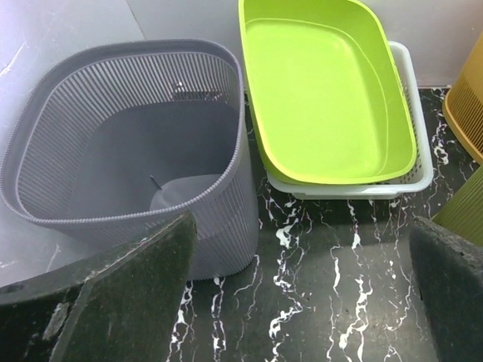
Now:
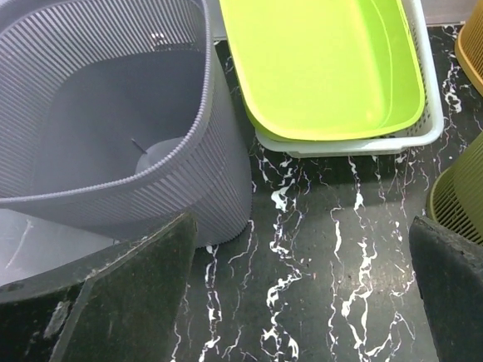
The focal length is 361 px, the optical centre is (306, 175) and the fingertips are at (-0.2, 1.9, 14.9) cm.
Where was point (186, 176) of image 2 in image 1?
[215, 209]
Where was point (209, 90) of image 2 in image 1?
[241, 137]
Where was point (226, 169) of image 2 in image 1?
[244, 205]
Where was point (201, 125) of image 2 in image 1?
[234, 165]
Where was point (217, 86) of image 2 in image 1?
[245, 134]
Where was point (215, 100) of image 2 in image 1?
[243, 145]
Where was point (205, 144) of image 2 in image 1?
[234, 182]
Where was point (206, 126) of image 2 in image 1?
[238, 165]
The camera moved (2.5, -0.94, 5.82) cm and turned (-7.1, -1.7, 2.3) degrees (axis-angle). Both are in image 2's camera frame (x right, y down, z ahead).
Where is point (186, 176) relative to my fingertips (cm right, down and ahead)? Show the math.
Same point in image 1: (215, 209)
Lens distortion: small
With the camera's turn undone = (215, 209) rotated by (7.1, 1.7, -2.3) degrees = (227, 167)
Parallax in x = 227 − 186 = 41 px
Pixels from centre = 227 − 306 = -79 px
Depth = (focal length × move right − pixels from centre × move ahead) / parallax = (361 × 2.5 − (-79) × 5.82) / 41 = (902.5 − (-459.78)) / 41 = 1362.28 / 41 = 33.2 cm
Right of the camera = (x − centre x) × depth / focal length = (186 − 306) × 33.2 / 361 = -11.0 cm
Down from the camera = (y − centre y) × depth / focal length = (176 − 175) × 33.2 / 361 = 0.1 cm
Offset = (right, down, depth) − fingertips = (-11.0, 0.1, 33.2) − (-0.2, 1.9, 14.9) = (-10.8, -1.8, 18.3) cm
Between the fingers? no
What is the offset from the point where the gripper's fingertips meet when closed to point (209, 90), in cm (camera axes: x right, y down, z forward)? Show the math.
Same point in image 1: (241, 137)
Lens distortion: small
With the camera's turn undone = (241, 137) rotated by (7.1, 1.7, -2.3) degrees = (248, 94)
Parallax in x = 248 − 209 = 39 px
Pixels from centre = 248 − 306 = -58 px
Depth = (focal length × move right − pixels from centre × move ahead) / parallax = (361 × 2.5 − (-58) × 5.82) / 39 = (902.5 − (-337.56)) / 39 = 1240.06 / 39 = 31.8 cm
Right of the camera = (x − centre x) × depth / focal length = (209 − 306) × 31.8 / 361 = -8.5 cm
Down from the camera = (y − centre y) × depth / focal length = (90 − 175) × 31.8 / 361 = -7.5 cm
Offset = (right, down, depth) − fingertips = (-8.5, -7.5, 31.8) − (-0.2, 1.9, 14.9) = (-8.3, -9.4, 16.9) cm
Between the fingers? no
